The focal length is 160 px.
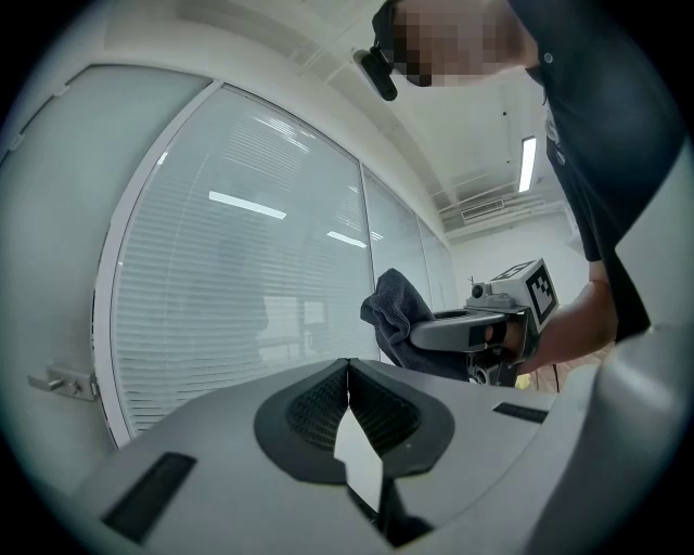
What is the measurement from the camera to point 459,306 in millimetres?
2801

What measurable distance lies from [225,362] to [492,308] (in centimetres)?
60.5

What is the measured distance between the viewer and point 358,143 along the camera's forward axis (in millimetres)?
1169

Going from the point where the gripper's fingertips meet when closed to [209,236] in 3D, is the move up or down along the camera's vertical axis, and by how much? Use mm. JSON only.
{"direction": "up", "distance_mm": 185}

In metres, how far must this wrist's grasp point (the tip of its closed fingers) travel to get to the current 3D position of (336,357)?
0.623

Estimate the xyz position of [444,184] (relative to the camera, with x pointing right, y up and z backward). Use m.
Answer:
(1.737, 1.681, -2.413)

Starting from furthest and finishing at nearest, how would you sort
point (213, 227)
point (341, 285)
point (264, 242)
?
point (341, 285), point (264, 242), point (213, 227)

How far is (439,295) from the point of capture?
188.1cm

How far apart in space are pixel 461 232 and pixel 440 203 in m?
0.721

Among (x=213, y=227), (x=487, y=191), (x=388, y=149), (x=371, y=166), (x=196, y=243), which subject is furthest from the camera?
(x=487, y=191)

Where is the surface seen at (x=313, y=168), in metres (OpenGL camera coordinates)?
(-0.170, 0.594, -0.770)

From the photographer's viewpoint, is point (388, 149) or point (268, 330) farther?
point (388, 149)

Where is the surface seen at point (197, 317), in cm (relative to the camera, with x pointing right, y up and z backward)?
(-41.1, -10.5, -35.9)

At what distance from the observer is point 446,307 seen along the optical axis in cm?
203.6

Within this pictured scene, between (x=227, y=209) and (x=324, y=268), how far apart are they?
43.7 cm

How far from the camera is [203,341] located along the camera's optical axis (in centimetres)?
35.5

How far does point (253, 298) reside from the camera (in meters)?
0.482

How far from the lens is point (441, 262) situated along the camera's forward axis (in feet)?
7.522

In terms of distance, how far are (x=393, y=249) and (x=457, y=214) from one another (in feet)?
9.358

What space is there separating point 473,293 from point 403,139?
2.589m

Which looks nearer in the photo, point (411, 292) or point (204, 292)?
point (411, 292)

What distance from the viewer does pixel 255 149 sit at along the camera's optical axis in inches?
21.40

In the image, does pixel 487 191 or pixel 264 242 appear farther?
pixel 487 191

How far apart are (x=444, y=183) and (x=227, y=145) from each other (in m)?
3.150

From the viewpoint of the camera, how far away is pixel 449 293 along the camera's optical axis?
232.1 cm

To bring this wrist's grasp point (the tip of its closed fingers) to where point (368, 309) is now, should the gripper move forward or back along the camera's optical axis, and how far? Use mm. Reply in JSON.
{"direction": "forward", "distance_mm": 82}

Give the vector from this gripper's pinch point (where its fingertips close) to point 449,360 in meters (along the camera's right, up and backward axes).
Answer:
(0.094, -0.027, -0.027)
